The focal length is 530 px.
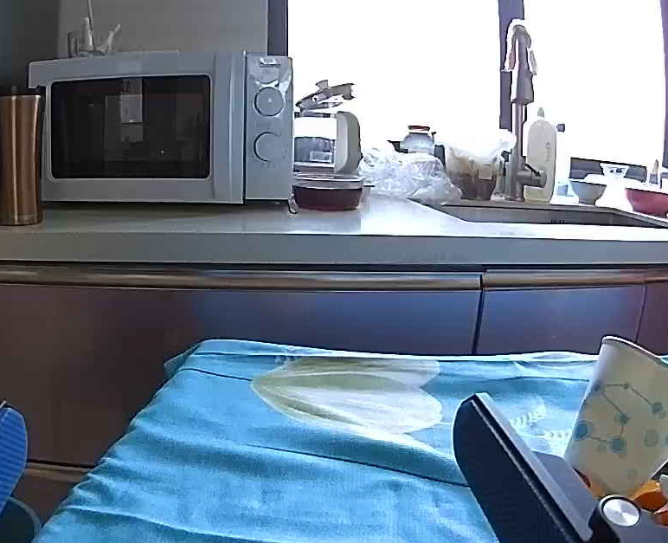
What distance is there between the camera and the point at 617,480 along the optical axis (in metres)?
0.248

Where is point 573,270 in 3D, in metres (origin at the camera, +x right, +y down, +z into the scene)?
(0.373, 0.001, 0.768)

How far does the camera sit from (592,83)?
145.7cm

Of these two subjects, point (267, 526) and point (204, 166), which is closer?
point (267, 526)

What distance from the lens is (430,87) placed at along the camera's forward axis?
4.411 ft

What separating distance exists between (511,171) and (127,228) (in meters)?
0.919

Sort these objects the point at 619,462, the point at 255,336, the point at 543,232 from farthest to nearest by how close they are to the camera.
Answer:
the point at 543,232
the point at 255,336
the point at 619,462

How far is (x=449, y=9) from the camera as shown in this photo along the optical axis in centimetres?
131.0

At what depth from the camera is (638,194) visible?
1.245 meters

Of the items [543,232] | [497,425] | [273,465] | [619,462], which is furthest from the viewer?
[543,232]

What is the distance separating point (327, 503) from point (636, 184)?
4.433 ft

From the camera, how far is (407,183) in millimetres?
1144

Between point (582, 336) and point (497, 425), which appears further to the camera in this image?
point (582, 336)

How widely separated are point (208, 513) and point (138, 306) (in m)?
0.441

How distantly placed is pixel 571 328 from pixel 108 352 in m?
0.691

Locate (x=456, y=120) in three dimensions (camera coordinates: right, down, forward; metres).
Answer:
(0.327, -0.384, 1.327)

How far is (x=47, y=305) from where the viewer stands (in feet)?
2.087

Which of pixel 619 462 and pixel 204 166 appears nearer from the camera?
pixel 619 462

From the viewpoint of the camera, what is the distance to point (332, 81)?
3.690 feet

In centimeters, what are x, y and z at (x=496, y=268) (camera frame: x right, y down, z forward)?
(23.6, -0.3, 74.9)

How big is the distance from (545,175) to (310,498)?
45.26 inches

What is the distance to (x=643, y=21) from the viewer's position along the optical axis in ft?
4.753

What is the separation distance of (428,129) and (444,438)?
3.344 ft
